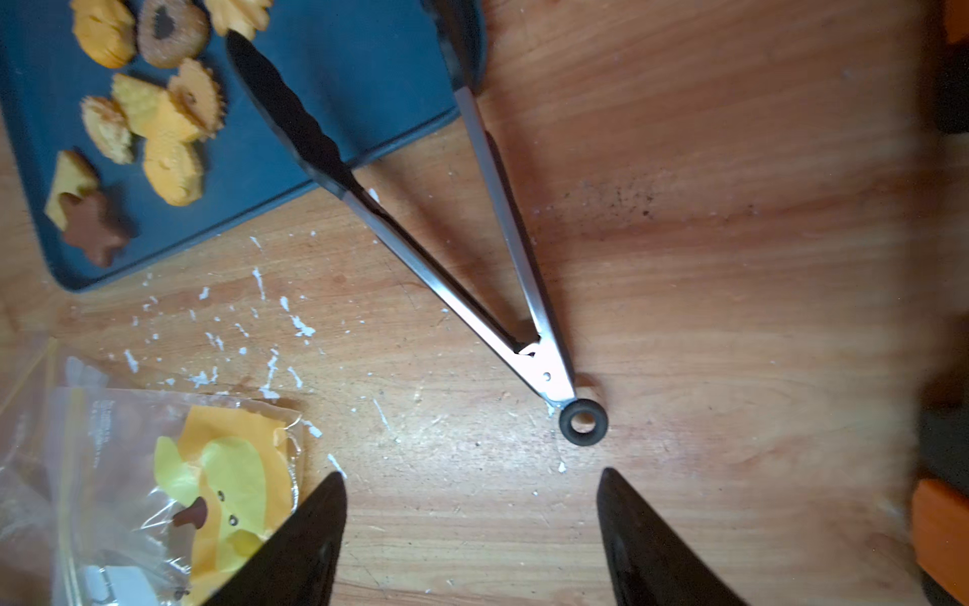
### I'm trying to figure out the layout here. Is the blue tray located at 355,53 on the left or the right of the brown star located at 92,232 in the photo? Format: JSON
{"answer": "right"}

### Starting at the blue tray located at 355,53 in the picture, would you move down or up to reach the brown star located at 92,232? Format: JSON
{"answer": "down"}

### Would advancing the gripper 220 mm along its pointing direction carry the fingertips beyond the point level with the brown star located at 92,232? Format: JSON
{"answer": true}

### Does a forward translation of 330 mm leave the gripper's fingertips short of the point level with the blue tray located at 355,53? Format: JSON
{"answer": false}

